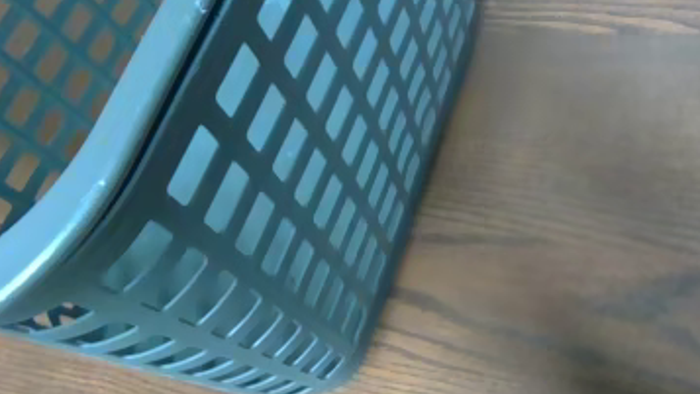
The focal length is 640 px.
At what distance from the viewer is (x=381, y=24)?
0.33 m

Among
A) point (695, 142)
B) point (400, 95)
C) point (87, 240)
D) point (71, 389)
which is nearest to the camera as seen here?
point (87, 240)

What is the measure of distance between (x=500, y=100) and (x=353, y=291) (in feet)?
0.68

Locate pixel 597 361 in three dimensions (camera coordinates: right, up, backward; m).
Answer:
(0.146, -0.097, -0.357)

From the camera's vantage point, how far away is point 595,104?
1.457 ft

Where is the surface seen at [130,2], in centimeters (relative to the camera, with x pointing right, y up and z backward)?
(-16.1, 14.3, -50.2)

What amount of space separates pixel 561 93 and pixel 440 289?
17.4 centimetres

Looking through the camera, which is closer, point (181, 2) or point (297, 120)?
point (181, 2)

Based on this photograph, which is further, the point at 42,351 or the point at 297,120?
the point at 42,351

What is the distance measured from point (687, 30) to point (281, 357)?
36.8 cm

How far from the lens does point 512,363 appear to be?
37.7 centimetres

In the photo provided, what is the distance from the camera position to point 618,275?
378 millimetres

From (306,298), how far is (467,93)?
25.4 cm

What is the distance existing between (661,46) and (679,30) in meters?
0.02

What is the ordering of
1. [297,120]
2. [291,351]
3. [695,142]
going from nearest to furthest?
[297,120], [291,351], [695,142]

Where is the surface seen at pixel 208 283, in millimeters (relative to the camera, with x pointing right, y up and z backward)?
(-51, -32, -238)

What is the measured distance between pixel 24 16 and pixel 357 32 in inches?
9.82

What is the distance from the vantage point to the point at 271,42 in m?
0.24

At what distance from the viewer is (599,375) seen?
35.3 centimetres

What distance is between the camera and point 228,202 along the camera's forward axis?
0.779ft

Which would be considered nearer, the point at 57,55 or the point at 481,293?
the point at 481,293

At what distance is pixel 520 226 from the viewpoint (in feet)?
1.38

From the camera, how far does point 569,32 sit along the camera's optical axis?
1.591 ft
